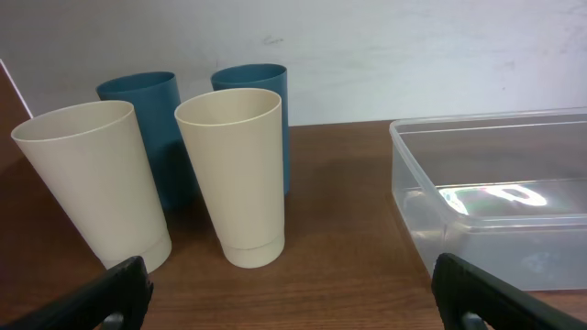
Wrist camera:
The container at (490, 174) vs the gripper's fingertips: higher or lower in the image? higher
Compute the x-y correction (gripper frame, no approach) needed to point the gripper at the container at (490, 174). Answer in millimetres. right by 257 mm and down by 109 mm
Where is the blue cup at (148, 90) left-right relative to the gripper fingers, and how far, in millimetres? left by 161 mm
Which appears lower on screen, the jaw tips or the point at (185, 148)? the jaw tips
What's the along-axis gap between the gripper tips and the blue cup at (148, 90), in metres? around 0.258 m
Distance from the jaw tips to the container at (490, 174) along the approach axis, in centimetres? around 27.4 cm
